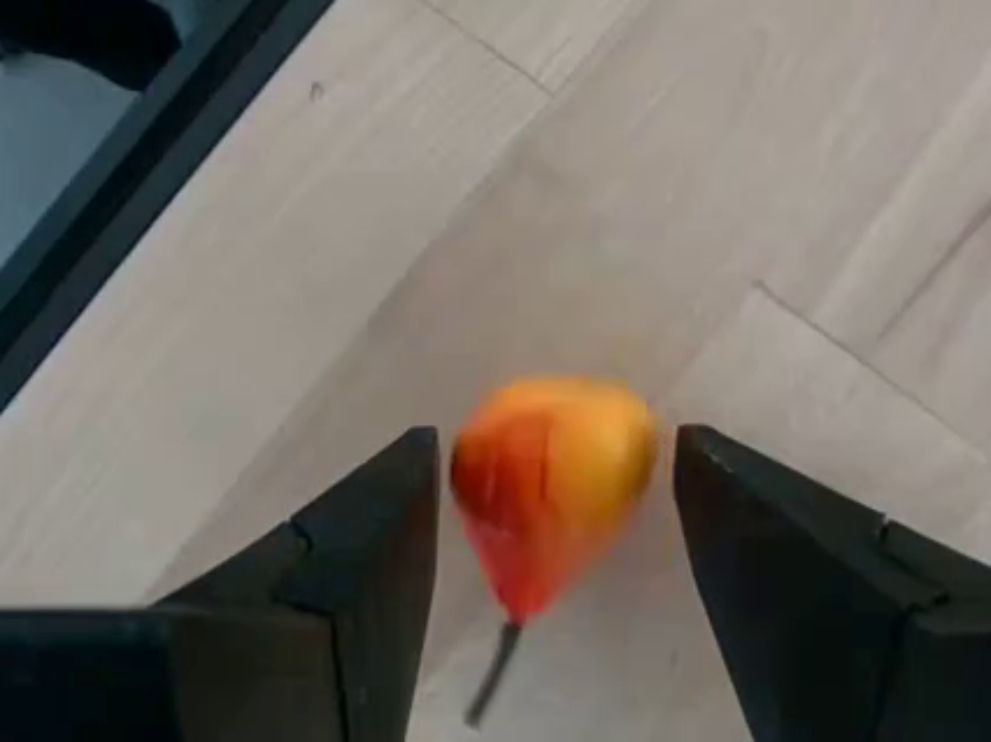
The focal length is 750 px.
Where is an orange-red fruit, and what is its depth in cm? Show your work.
Position in the image: (547, 475)
Endpoints: (452, 486), (576, 577)
Span in pixels = sqrt((576 - 452)^2 + (577 - 486)^2) = 154 px
Real span ≈ 2.2 cm
Depth = focal length * real span / span in pixels = 750 * 2.2 / 154 = 10.7 cm
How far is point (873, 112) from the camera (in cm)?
12.0
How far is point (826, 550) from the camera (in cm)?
6.7
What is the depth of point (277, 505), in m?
0.13
